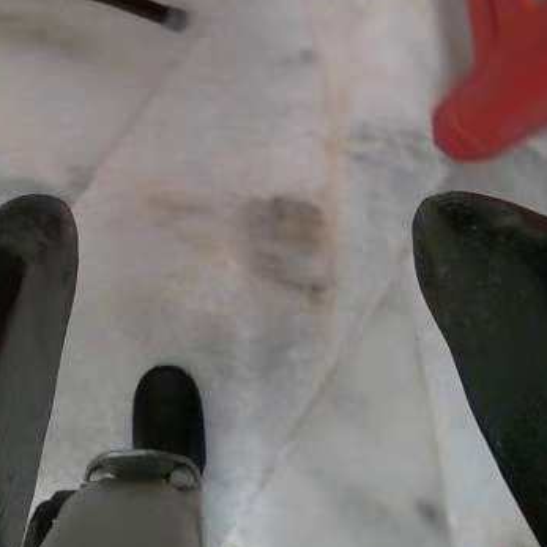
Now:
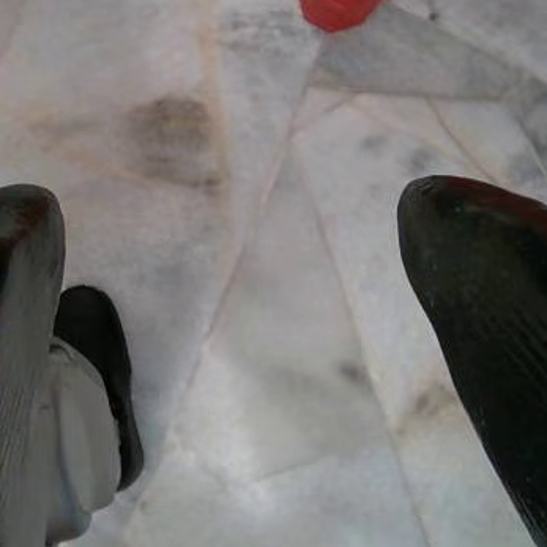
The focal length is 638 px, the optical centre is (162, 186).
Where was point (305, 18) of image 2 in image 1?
[435, 143]
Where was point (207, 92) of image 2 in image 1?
[326, 198]
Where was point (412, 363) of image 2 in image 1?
[495, 517]
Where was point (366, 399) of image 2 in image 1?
[441, 543]
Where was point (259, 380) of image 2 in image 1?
[332, 500]
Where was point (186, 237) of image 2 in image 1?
[282, 338]
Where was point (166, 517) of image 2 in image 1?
out of view
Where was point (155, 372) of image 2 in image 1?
[228, 469]
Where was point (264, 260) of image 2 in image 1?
[356, 378]
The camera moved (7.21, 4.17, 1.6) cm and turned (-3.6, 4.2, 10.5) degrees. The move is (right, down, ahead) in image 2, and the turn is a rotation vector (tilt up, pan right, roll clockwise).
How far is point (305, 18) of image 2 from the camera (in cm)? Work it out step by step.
In image 1: (435, 143)
Lens distortion: small
Without the rotation = (435, 143) rotated by (3.6, -4.2, -10.5) degrees = (368, 60)
Disparity in x = 368 - 305 = 63 px
Pixels from centre = 368 - 162 = 206 px
Depth = (focal length × move right - pixels from centre × move ahead) / disparity = (638 × 7.21 - 206 × 1.6) / 63 = (4599.98 - 329.6) / 63 = 4270.38 / 63 = 67.8 cm
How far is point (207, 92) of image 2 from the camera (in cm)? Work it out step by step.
In image 1: (326, 198)
Lens distortion: small
Without the rotation = (326, 198) rotated by (3.6, -4.2, -10.5) degrees = (273, 133)
Disparity in x = 273 - 207 = 66 px
Pixels from centre = 273 - 162 = 111 px
Depth = (focal length × move right - pixels from centre × move ahead) / disparity = (638 × 7.21 - 111 × 1.6) / 66 = (4599.98 - 177.6) / 66 = 4422.38 / 66 = 67.0 cm
